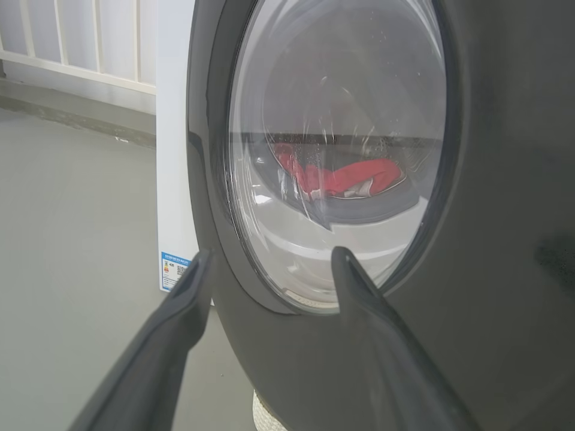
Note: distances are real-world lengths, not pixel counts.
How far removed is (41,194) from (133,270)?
0.439m

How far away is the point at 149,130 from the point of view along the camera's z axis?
1034 millimetres

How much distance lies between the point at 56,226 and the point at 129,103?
0.550 m

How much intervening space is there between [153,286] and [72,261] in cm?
21.4

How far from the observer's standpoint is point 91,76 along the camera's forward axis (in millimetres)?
956

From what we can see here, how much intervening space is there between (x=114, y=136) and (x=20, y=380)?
88.1cm

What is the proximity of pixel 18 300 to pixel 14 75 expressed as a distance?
39.39 inches

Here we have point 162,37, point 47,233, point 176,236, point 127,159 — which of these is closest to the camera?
point 162,37

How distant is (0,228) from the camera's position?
713mm

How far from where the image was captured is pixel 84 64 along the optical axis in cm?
94.7

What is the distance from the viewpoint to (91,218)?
0.809m

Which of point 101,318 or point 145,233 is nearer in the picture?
point 101,318

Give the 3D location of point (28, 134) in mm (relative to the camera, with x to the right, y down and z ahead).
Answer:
(-985, -309, 1032)

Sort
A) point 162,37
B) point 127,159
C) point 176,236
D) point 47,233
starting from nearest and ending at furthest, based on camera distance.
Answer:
point 162,37, point 176,236, point 47,233, point 127,159

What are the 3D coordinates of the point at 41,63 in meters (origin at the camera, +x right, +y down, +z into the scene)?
(-0.864, -0.537, 0.945)

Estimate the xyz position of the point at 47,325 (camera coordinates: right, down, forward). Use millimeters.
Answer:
(-463, 215, 536)

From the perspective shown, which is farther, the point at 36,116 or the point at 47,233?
the point at 36,116

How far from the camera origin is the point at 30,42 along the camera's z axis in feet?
3.002

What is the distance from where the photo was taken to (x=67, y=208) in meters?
0.817

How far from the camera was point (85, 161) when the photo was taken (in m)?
0.995

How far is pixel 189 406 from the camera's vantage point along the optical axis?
0.485 metres

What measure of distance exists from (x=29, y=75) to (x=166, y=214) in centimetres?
106.4

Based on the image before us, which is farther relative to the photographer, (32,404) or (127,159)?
(127,159)
